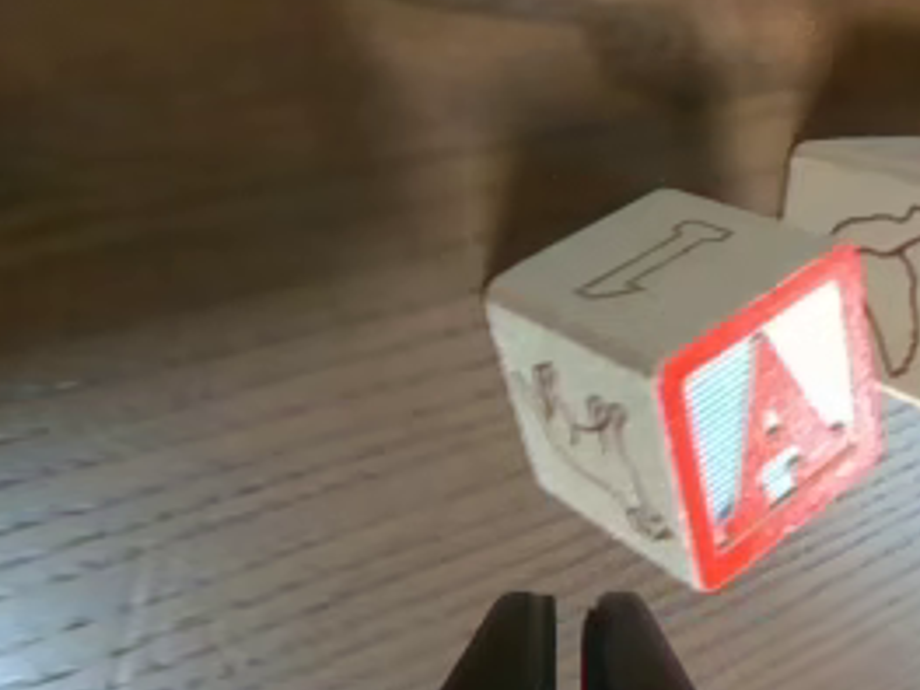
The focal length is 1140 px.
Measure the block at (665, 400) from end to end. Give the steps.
Physical size: about 4.3 cm
Edge pixels: (536, 469), (861, 297)
Apparent size = sqrt((861 - 536)^2 + (469 - 297)^2) = 368 px
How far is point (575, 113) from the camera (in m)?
0.132
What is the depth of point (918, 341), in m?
0.140
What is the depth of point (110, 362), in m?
0.106
